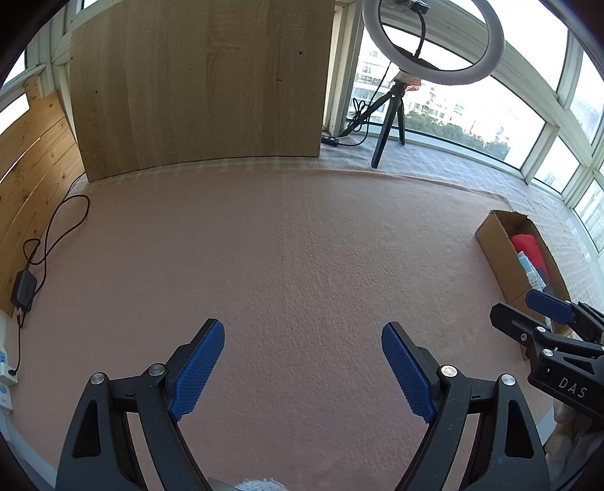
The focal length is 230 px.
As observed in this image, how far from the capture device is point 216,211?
35.4cm

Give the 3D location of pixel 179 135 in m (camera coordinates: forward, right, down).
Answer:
(0.391, -0.254, -0.253)

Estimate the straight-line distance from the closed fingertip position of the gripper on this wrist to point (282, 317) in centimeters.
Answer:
14.0

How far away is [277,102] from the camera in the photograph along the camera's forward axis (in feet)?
1.225

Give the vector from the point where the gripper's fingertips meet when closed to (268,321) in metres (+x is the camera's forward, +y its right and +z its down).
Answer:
(0.130, -0.039, 0.039)

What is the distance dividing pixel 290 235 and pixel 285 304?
10.6 cm

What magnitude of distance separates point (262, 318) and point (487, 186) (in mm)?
762

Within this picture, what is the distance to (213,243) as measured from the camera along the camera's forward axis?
317 millimetres

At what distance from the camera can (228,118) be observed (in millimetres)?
388

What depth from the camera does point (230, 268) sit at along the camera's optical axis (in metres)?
0.296

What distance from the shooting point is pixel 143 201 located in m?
0.361

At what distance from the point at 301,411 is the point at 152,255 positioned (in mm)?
287

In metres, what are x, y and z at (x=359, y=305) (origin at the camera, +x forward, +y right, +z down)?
(0.282, 0.071, 0.060)

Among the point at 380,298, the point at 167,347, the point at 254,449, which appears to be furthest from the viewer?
the point at 380,298

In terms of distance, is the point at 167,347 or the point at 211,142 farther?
the point at 211,142

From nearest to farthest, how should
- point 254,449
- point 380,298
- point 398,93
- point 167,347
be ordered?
point 254,449
point 167,347
point 380,298
point 398,93

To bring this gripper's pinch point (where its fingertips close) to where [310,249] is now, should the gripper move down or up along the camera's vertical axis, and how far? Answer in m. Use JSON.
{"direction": "up", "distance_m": 0.045}

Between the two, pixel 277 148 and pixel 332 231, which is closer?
pixel 332 231

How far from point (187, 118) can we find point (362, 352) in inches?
19.82

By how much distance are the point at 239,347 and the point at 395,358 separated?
0.627 ft

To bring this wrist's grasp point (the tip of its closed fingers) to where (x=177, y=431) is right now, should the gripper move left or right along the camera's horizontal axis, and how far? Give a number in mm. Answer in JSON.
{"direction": "left", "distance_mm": 36}

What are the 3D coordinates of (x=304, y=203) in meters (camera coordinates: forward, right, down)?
(0.378, 0.003, -0.088)

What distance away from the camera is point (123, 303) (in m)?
0.247

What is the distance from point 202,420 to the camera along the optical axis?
18.5cm

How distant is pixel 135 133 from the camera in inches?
14.11

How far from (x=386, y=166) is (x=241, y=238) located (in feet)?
1.237
